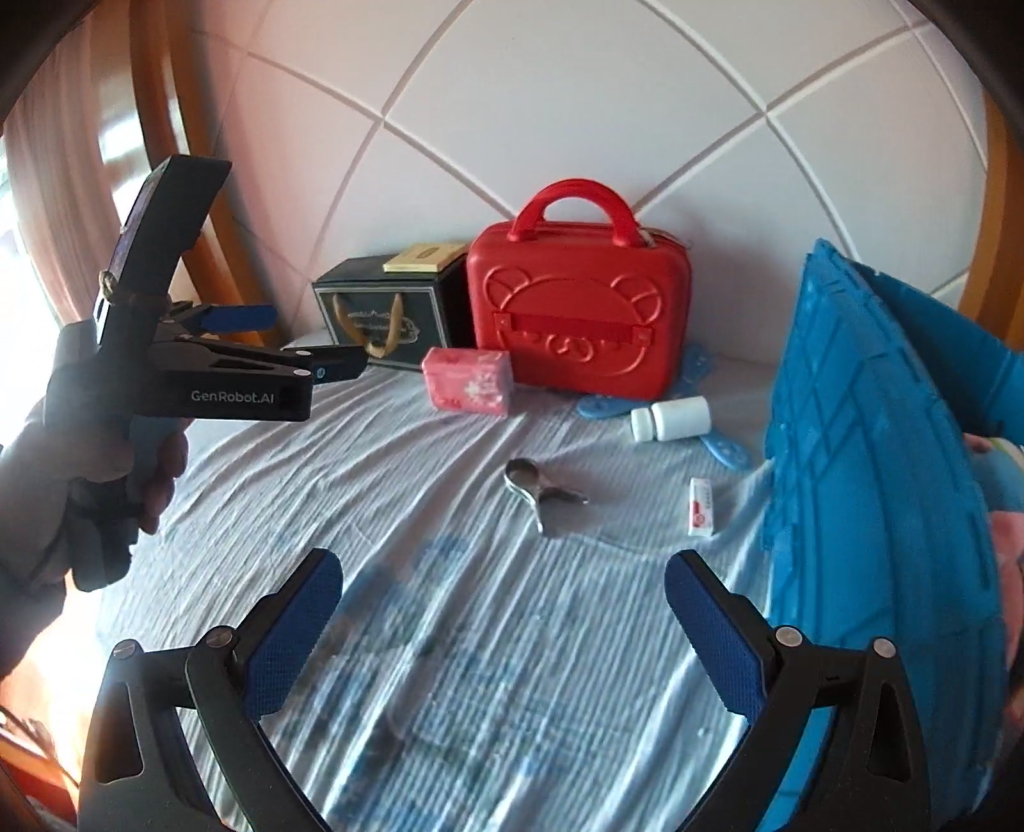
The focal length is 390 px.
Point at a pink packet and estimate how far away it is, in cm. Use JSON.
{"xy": [469, 379], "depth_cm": 53.5}
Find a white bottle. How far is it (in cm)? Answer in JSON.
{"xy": [671, 418], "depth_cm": 47.4}
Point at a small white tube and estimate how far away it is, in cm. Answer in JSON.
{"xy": [701, 507], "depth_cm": 41.0}
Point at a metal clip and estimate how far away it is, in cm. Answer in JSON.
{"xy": [541, 490], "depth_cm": 45.7}
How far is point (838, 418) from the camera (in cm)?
19.6
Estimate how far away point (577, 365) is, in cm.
53.3
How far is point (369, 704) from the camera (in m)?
0.309
